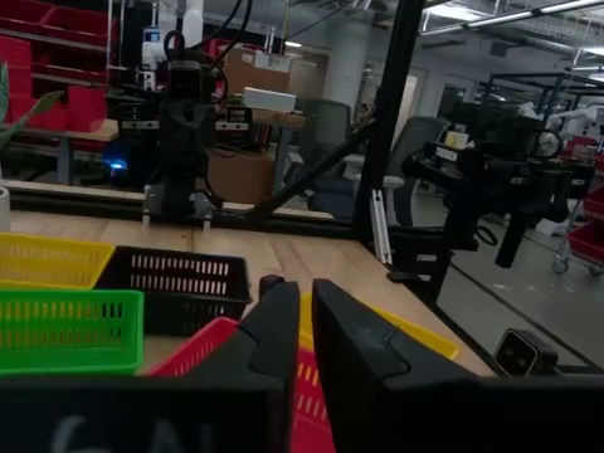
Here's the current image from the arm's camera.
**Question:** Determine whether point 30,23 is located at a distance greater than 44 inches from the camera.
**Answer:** Yes.

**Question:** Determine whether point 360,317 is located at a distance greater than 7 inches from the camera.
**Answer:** No.

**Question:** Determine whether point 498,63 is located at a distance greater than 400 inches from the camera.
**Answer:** No.

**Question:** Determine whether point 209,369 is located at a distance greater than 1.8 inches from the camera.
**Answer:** Yes.

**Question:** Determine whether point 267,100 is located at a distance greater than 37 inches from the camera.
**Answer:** Yes.

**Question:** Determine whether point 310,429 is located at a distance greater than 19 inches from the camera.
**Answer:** No.

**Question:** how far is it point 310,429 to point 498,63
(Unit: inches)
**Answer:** 184.5 inches.

